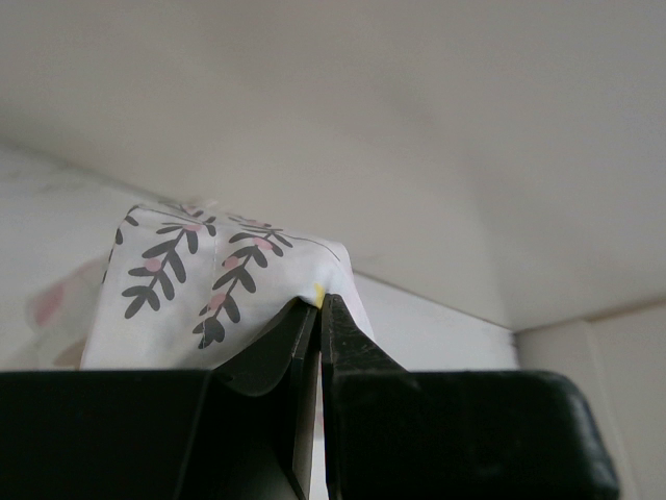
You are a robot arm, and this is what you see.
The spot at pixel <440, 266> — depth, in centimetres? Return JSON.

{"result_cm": 61.7}

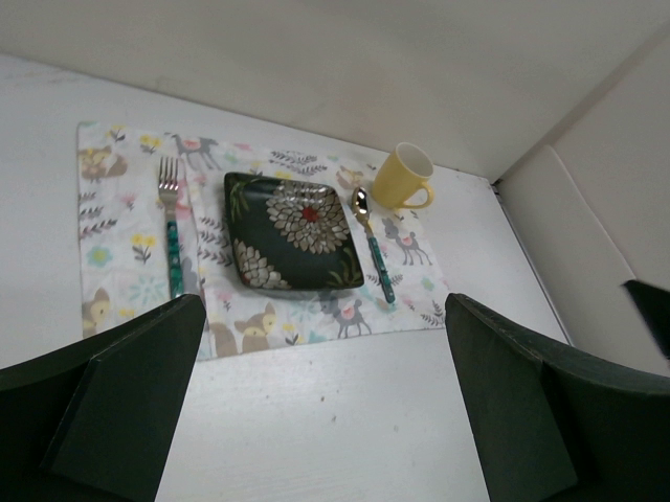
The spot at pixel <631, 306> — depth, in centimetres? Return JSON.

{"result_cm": 76.8}

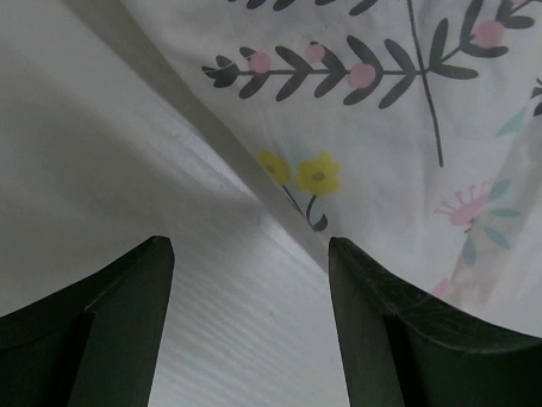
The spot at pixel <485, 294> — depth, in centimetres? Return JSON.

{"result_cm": 21.1}

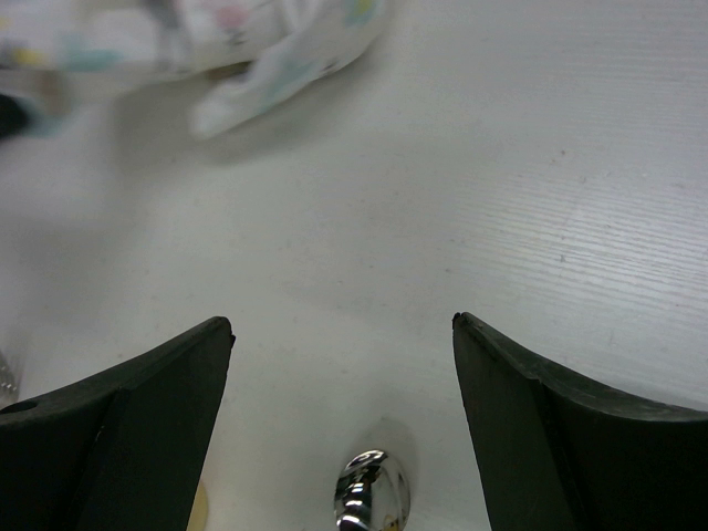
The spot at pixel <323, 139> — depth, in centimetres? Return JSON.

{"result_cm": 28.1}

